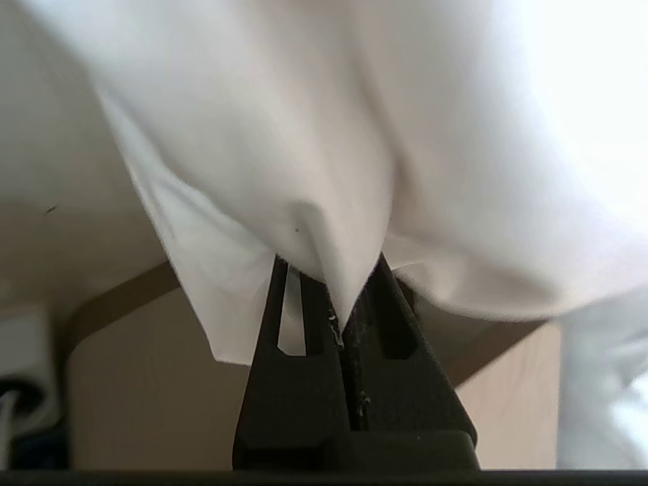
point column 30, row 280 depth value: 57 cm
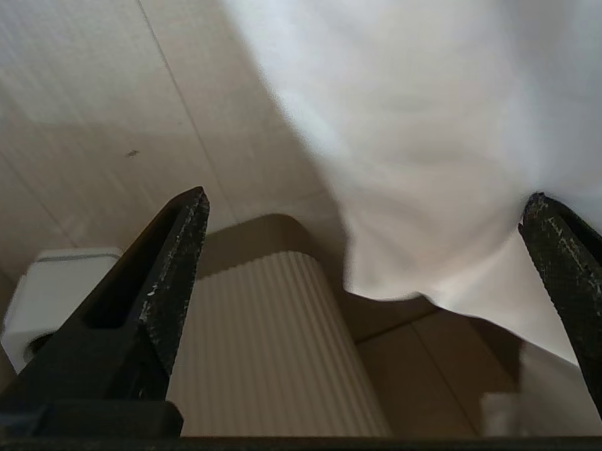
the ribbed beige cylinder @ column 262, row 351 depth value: 41 cm
